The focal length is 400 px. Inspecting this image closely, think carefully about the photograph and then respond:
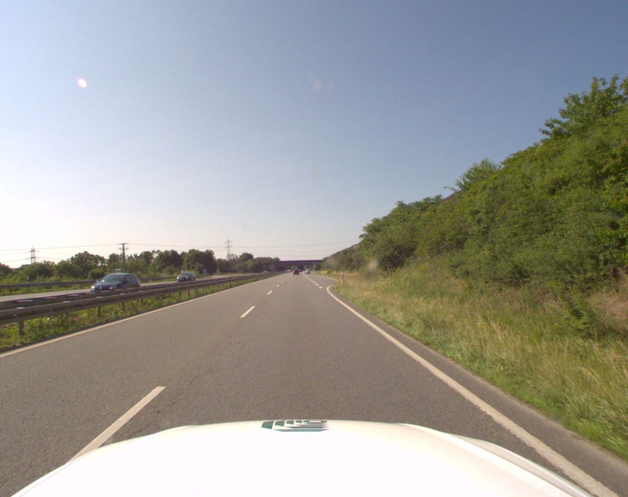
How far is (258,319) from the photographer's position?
40.7ft

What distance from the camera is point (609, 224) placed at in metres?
10.1

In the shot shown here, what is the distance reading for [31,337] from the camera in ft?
29.7

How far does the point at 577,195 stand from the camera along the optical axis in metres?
10.6

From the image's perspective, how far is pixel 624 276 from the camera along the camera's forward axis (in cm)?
871

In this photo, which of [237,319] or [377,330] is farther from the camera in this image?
[237,319]

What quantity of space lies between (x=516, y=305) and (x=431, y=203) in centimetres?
2843

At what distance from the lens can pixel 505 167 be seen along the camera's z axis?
17.0 metres

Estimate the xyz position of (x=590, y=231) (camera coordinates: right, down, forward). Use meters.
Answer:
(6.39, -0.36, 9.81)

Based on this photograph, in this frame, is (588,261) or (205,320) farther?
(205,320)

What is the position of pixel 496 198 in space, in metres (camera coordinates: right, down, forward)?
(6.67, -1.80, 15.43)

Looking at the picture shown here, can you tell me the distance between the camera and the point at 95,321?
39.3ft

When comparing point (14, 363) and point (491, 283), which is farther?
point (491, 283)

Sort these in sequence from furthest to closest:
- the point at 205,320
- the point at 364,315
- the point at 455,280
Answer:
1. the point at 455,280
2. the point at 364,315
3. the point at 205,320

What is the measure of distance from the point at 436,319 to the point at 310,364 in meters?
4.03

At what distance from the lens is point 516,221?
12.9 m

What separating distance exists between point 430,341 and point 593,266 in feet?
15.1

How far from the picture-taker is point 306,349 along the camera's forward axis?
7.53m

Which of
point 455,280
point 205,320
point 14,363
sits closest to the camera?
point 14,363

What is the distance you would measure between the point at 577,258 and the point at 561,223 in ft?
5.64

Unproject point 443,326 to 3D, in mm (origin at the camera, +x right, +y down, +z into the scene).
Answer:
(2834, 1710, 9019)

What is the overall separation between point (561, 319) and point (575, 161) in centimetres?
506

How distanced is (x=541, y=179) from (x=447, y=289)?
5.67m
